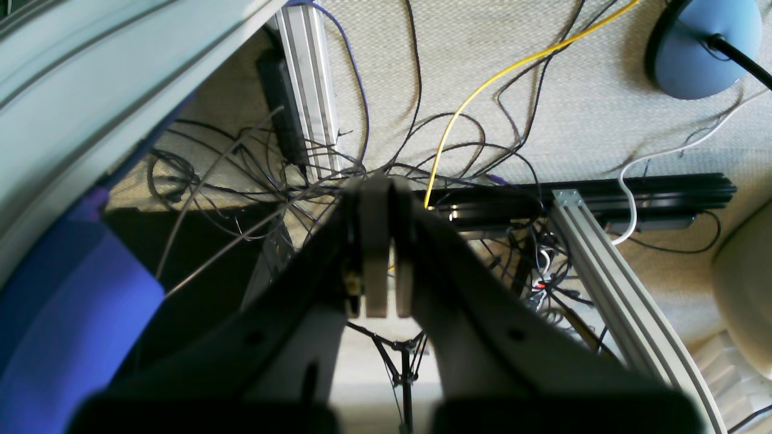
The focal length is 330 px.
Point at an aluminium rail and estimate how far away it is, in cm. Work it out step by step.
Pixel: (608, 277)
Opposite edges: (610, 332), (654, 302)
Span in pixels = sqrt((654 - 610)^2 + (332 - 302)^2) = 53 px
Actual span ≈ 7.9 cm
Distance from the camera = focal length * actual span / span in pixels = 330 * 7.9 / 53 = 49.2 cm
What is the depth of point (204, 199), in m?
0.736
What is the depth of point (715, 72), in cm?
54.0
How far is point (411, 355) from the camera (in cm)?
101.0
